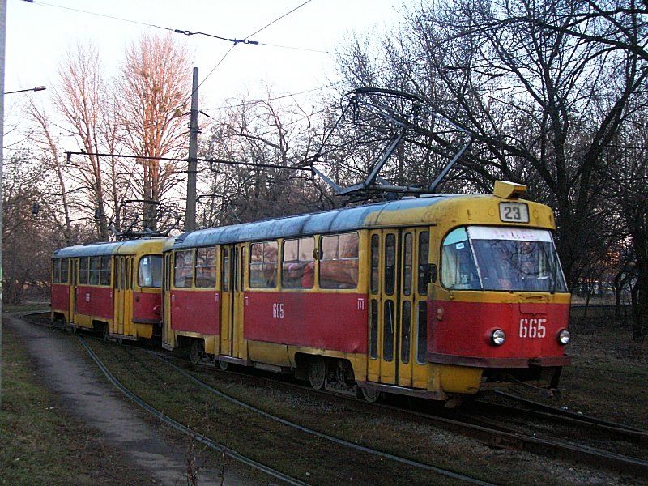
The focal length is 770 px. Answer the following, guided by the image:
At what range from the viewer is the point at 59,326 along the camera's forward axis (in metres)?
29.7

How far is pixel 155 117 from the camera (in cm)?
4278

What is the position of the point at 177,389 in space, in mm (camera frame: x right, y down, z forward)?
(-2596, 2596, 13641)

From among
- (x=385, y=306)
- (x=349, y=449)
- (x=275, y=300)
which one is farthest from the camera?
(x=275, y=300)

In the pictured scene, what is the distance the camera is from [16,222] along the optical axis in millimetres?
37938

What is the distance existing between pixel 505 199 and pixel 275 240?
15.7 feet

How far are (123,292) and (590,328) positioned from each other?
1909cm

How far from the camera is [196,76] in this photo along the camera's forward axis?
925 inches

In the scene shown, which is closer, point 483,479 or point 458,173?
point 483,479

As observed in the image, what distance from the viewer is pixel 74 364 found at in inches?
678

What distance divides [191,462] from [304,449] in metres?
3.81

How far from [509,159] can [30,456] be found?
17.8 metres

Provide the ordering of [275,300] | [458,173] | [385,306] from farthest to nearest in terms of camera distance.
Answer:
[458,173] → [275,300] → [385,306]

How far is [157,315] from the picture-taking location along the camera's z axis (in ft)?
68.0

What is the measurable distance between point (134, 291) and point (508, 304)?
45.8 feet

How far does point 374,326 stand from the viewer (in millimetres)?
10594

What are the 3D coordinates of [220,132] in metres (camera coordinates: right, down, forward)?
(-5.09, -5.45, 37.88)

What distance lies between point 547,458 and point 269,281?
261 inches

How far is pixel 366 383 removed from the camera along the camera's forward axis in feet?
34.9

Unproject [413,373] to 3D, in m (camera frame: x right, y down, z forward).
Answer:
(1.15, 1.67, 9.84)

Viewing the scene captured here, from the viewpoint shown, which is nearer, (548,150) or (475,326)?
(475,326)

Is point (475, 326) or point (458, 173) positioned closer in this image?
point (475, 326)

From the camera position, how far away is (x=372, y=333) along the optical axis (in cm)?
1062
